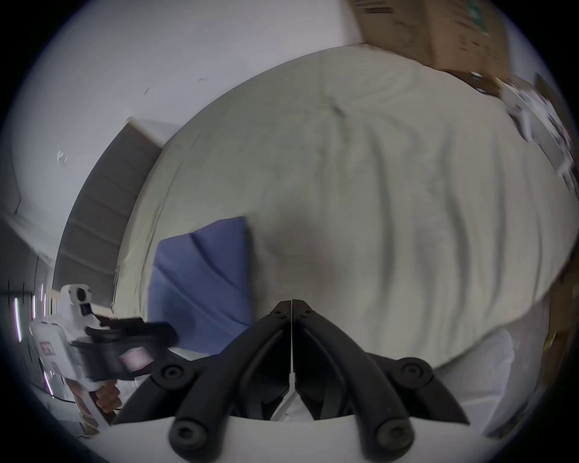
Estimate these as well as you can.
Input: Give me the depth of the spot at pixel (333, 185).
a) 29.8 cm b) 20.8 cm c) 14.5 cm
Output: b)
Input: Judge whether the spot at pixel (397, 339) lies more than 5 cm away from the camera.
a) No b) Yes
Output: b)
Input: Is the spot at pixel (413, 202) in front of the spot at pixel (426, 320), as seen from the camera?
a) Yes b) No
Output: b)
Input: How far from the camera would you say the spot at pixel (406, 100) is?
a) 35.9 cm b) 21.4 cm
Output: b)
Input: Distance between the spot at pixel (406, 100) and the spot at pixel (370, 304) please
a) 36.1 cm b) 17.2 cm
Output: a)
